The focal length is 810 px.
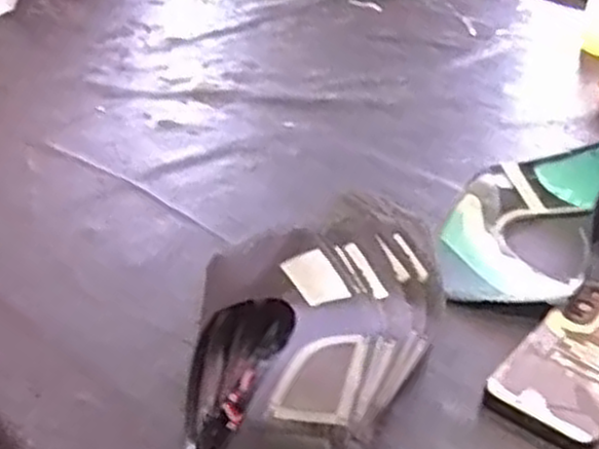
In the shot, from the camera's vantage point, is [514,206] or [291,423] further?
[514,206]

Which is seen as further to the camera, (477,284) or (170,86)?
(170,86)

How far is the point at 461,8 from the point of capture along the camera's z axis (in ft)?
4.001

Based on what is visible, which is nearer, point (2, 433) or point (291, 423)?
point (291, 423)

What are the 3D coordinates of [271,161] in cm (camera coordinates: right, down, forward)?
(-2.8, -6.3, 82.3)

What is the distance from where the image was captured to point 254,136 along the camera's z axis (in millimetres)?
867

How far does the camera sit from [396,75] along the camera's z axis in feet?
3.335

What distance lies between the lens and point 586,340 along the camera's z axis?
568 millimetres

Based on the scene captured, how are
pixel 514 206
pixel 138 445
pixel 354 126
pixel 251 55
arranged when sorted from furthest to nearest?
pixel 251 55 → pixel 354 126 → pixel 514 206 → pixel 138 445

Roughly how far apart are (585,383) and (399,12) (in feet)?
2.671

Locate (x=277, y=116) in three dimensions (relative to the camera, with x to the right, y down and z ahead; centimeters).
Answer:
(-2.4, -12.1, 91.2)

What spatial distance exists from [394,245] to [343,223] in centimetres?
4.1

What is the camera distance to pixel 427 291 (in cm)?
56.9

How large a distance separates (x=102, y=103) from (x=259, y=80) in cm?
19.9

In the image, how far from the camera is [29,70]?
1.004m

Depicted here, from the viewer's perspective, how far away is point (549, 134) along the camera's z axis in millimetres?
877

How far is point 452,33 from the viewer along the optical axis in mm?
1135

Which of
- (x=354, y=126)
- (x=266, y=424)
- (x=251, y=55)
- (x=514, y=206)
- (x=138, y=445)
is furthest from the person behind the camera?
(x=251, y=55)

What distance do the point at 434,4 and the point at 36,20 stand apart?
579 mm

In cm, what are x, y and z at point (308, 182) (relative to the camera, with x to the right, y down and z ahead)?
(0.9, -4.1, 78.5)

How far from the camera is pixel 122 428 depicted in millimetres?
508

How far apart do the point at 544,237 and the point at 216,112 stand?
39.6cm

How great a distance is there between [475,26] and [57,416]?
2.821 ft
